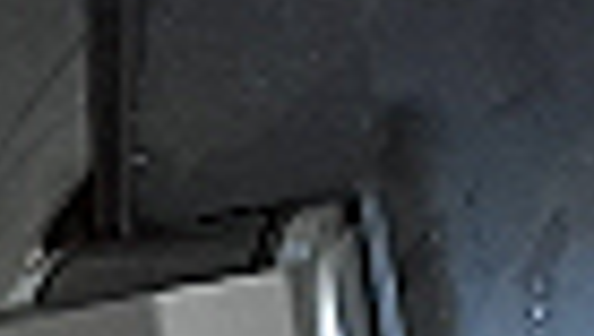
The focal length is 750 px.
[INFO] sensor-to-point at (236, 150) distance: 19.5 inches.
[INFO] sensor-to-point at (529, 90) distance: 15.7 inches.
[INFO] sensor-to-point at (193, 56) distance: 20.9 inches.
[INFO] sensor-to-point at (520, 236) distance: 15.3 inches.
